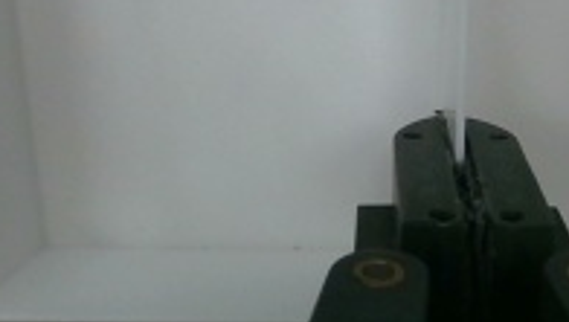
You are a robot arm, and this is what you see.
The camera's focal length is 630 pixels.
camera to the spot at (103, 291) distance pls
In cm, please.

17.4

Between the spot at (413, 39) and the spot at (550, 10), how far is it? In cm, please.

3.8

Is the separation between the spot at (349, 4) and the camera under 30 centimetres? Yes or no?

yes

